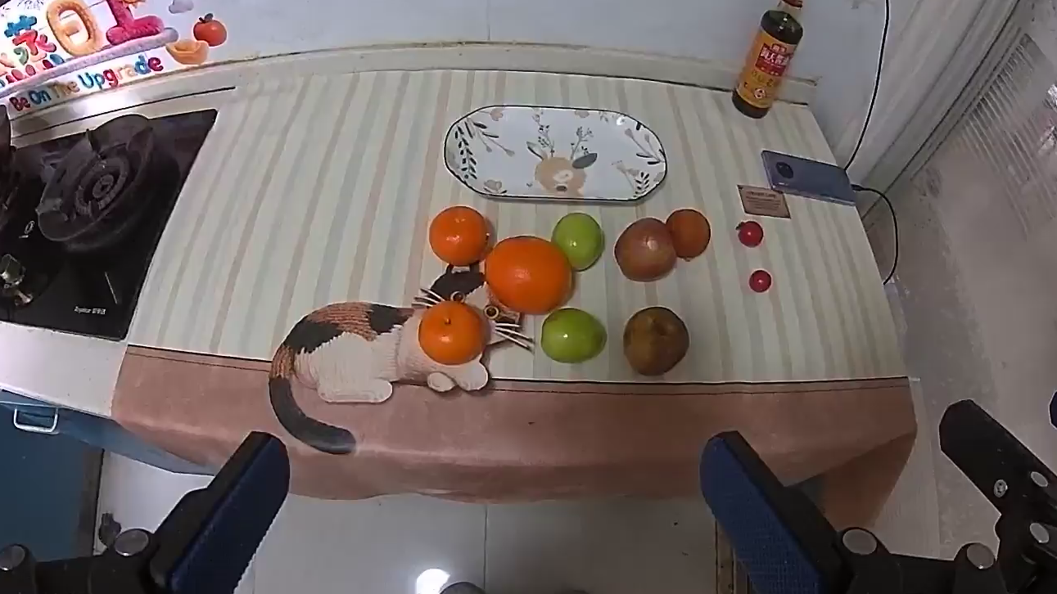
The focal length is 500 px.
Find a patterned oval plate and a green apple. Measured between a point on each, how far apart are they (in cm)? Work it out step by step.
Patterned oval plate: pixel (509, 150), depth ≈ 62.3 cm
Green apple: pixel (572, 335), depth ≈ 46.5 cm
Difference across the image ≈ 22.6 cm
Depth difference = 62.3 - 46.5 = 15.8 cm
Total distance = √(difference across the image² + depth difference²) = √(22.6² + 15.8²) = 27.6 cm
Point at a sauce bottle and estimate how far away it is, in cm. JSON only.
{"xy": [777, 39], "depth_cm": 54.9}
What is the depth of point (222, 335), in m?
0.510
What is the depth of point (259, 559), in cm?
105.1
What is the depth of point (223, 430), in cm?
45.9
